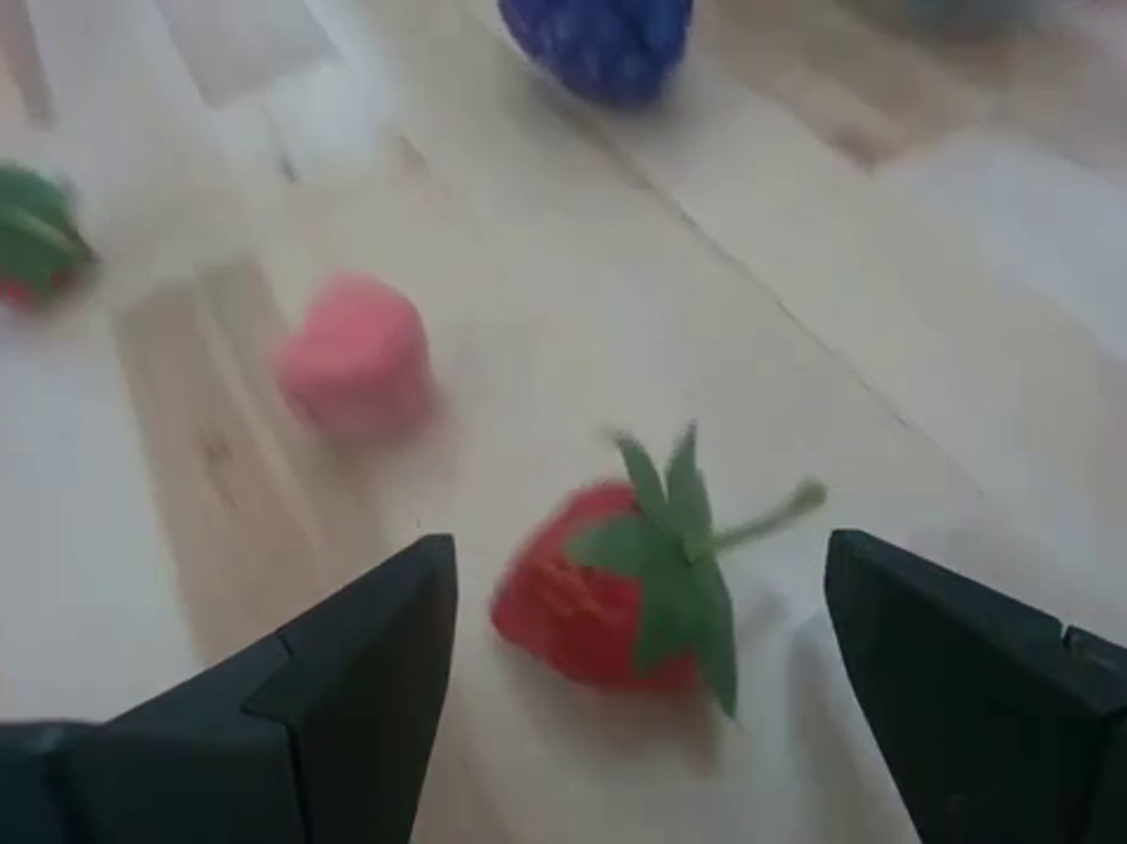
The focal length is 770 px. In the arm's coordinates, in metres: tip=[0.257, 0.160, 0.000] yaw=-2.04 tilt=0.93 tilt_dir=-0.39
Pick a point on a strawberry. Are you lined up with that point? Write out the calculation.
Strawberry: at (611, 599)
Going straight down, the gripper lands at: (645, 560)
Error right in the picture ≈ -0.004 m
Error up in the picture ≈ -0.007 m
Picture right, in the arm's axes = (cos(yaw), sin(yaw)) = (cos(-2.04), sin(-2.04)) = (-0.452, -0.892)
Picture up, in the arm's axes = (-sin(yaw), cos(yaw)) = (0.892, -0.452)
Move = error right × picture right + error up × picture up = -0.004 × (-0.452, -0.892) + (-0.007) × (0.892, -0.452) = (-0.004, 0.007) m
New position = tip + move = (0.257, 0.160) + (-0.004, 0.007) = (0.253, 0.167) m
Distance to move = √((-0.004)² + 0.007²) = 0.008 m
Lined up (within 0.02 m)? 0.008 < 0.02, so yes
